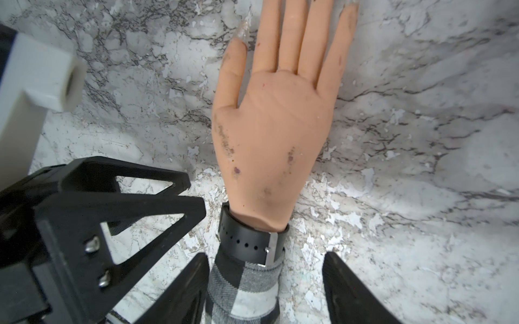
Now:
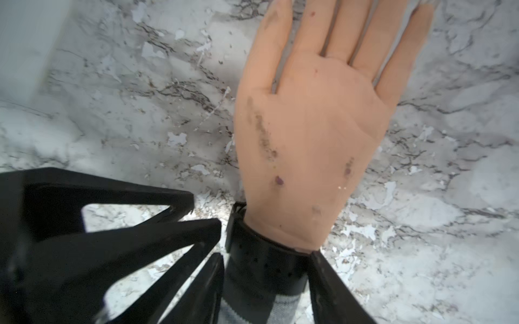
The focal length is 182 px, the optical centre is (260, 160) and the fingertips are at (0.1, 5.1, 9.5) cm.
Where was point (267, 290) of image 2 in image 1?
[239, 258]
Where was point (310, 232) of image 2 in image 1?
[266, 211]
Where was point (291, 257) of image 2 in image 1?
[254, 232]
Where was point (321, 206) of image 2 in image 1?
[271, 188]
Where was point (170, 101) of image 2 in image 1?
[187, 125]
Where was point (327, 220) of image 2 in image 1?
[279, 200]
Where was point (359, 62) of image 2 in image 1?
[300, 69]
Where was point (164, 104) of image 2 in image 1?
[184, 128]
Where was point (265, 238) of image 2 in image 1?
[235, 216]
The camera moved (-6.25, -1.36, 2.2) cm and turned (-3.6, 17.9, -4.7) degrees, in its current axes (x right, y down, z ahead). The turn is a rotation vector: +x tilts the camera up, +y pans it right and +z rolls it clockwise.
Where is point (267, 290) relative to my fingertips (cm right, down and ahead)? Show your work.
Same point in image 1: (239, 258)
Lens distortion: small
Without the rotation = (239, 258) rotated by (3.6, -17.9, 4.7) degrees = (171, 248)
Shift in x = 171 − 267 = -96 px
Pixels from centre = 171 − 260 = -89 px
Depth = (focal length × move right − pixels from centre × move ahead) ÷ shift = (182 × (-6.25) − (-89) × 2.2) ÷ (-96) = (-1137.5 − (-195.8)) ÷ (-96) = -941.7 ÷ (-96) = 9.8 cm
Right of the camera ≈ 0.4 cm
Down from the camera ≈ 6.6 cm
Offset = (right, down, depth) − fingertips = (0.4, 6.6, 9.8) − (0.1, 5.1, 9.5) = (0.3, 1.5, 0.3) cm
Between the fingers? maybe
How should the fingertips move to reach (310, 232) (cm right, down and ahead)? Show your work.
Same point in image 1: (266, 211)
Lens distortion: small
Without the rotation = (266, 211) rotated by (3.6, -17.9, 4.7) degrees = (204, 199)
Shift in x = 204 − 310 = -106 px
Pixels from centre = 204 − 260 = -56 px
Depth = (focal length × move right − pixels from centre × move ahead) ÷ shift = (182 × (-6.25) − (-56) × 2.2) ÷ (-106) = (-1137.5 − (-123.2)) ÷ (-106) = -1014.3 ÷ (-106) = 9.6 cm
Right of the camera ≈ 2.7 cm
Down from the camera ≈ 3.5 cm
Offset = (right, down, depth) − fingertips = (2.7, 3.5, 9.6) − (0.1, 5.1, 9.5) = (2.6, -1.6, 0.1) cm
Between the fingers? maybe
